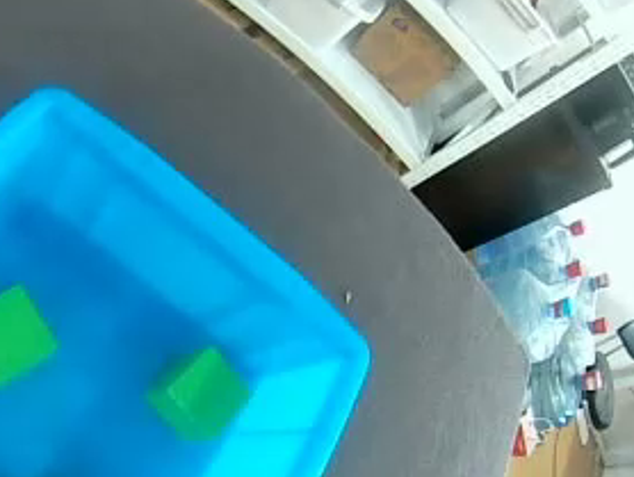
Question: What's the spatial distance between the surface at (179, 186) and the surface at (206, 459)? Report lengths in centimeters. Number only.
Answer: 12.1

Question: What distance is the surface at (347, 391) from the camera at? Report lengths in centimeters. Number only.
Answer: 18.0

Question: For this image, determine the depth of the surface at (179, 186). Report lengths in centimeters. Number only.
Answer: 17.4

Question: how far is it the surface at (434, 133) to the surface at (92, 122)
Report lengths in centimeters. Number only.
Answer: 161.4

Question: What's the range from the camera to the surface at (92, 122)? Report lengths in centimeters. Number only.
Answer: 15.9

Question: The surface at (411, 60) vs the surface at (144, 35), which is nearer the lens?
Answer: surface at (144, 35)

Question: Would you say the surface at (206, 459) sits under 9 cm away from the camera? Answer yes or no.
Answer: No.

